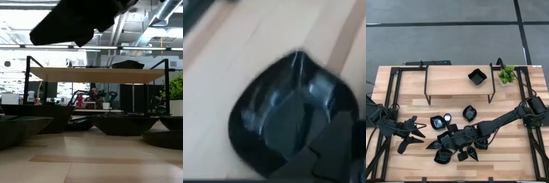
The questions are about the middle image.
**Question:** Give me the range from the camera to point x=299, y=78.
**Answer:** about 0.216 m

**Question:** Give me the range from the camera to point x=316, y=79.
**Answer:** about 0.213 m

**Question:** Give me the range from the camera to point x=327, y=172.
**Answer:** about 0.061 m

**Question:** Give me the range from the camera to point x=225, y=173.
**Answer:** about 0.214 m

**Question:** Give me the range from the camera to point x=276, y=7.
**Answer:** about 0.279 m

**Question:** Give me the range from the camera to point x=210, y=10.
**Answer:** about 0.283 m

